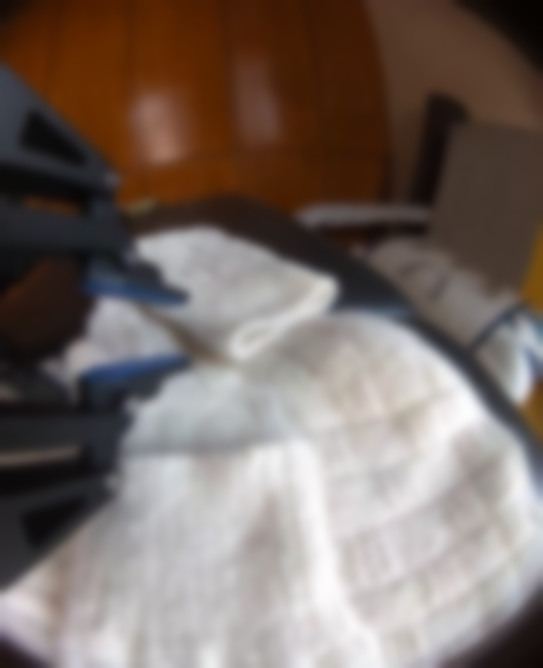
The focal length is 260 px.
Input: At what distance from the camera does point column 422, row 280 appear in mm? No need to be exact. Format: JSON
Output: {"value_mm": 347}
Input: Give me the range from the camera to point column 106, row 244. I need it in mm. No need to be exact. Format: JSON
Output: {"value_mm": 62}
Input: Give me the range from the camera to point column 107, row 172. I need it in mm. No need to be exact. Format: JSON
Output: {"value_mm": 57}
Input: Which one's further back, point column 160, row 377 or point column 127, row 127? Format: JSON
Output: {"value": "point column 127, row 127"}
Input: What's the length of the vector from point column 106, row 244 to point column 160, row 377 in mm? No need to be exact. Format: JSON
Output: {"value_mm": 52}
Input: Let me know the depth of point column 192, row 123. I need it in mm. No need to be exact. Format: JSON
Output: {"value_mm": 732}
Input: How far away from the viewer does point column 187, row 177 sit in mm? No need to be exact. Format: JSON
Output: {"value_mm": 859}
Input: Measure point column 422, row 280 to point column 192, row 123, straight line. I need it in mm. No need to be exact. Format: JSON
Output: {"value_mm": 948}
